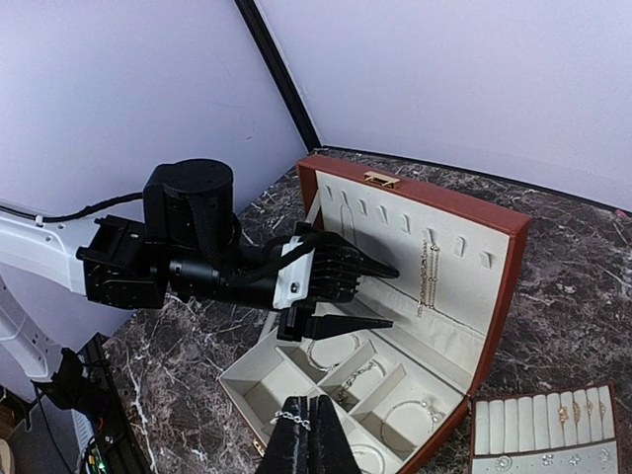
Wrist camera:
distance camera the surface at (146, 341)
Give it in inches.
Around 22.5 in
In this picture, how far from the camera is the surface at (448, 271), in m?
Around 0.250 m
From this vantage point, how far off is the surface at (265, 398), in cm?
Around 40.2 cm
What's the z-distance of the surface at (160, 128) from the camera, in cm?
Around 64.1 cm
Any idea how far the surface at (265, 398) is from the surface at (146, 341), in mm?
Around 300 mm
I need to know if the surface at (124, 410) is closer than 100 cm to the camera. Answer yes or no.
Yes
